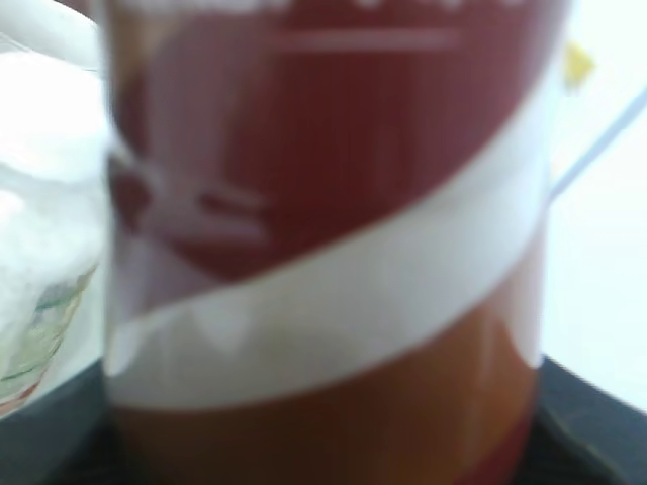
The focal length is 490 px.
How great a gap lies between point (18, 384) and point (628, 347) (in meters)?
0.336

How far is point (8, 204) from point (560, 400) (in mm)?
135

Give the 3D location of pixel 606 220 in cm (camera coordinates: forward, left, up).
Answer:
(31.4, -17.6, 0.2)

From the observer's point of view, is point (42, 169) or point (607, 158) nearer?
point (42, 169)

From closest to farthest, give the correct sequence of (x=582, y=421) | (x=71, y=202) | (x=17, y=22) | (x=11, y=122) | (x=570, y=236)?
(x=582, y=421) < (x=11, y=122) < (x=71, y=202) < (x=17, y=22) < (x=570, y=236)

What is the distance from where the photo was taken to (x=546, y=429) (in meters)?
0.066

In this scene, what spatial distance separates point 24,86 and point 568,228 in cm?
30.6

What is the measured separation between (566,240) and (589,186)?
3.7 cm

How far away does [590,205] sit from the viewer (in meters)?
0.317

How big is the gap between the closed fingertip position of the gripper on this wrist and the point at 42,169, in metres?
0.081

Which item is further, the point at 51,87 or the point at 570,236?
the point at 570,236

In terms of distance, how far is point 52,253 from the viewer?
0.141 m

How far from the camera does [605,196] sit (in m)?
0.313

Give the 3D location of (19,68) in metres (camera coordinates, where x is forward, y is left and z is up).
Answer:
(0.123, 0.075, 0.039)

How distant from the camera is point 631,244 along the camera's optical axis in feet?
1.020

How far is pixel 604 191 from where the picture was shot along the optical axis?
1.026 ft

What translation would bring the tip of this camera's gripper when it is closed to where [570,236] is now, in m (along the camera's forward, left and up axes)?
(0.200, -0.159, 0.017)

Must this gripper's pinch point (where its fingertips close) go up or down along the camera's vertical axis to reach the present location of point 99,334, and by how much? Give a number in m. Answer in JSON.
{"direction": "down", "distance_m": 0.029}

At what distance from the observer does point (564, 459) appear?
0.059 metres

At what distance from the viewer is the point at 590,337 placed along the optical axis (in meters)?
0.330

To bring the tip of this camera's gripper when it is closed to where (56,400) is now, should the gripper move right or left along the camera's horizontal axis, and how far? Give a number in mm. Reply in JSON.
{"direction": "left", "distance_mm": 40}

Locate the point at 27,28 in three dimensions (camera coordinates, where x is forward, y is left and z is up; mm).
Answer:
(280, 167, 110)

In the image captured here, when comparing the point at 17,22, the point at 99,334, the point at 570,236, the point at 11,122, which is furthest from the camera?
the point at 570,236

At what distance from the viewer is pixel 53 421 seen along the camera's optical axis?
0.226 feet

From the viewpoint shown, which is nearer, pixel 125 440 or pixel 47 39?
pixel 125 440

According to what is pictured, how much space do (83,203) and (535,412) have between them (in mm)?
128
